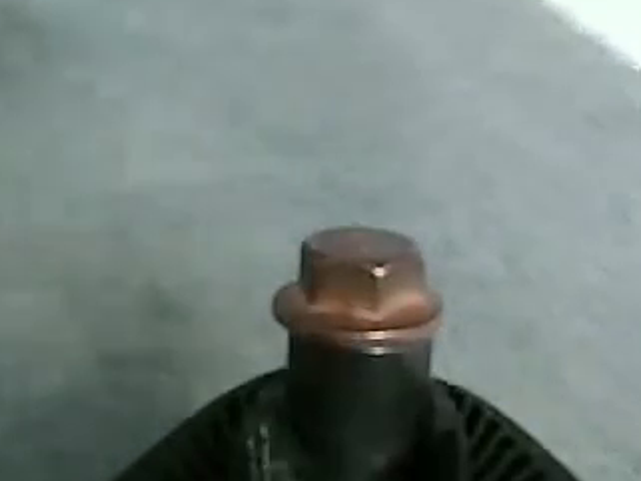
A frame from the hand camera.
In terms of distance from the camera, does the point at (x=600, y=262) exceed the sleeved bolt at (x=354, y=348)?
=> Yes
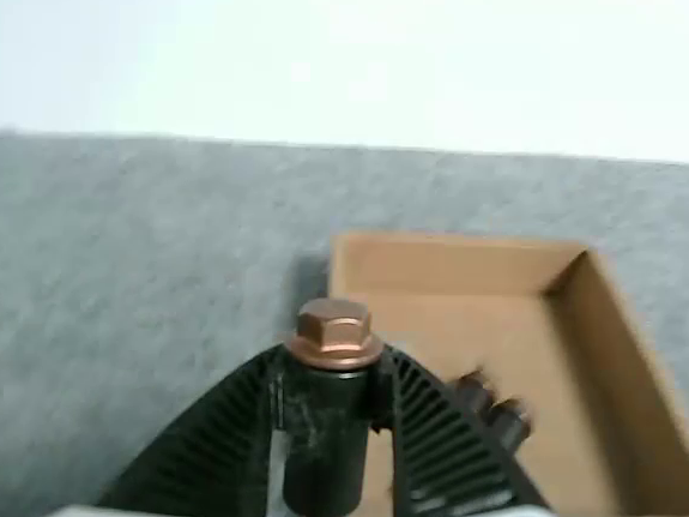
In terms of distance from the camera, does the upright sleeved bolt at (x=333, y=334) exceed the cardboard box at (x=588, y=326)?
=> No
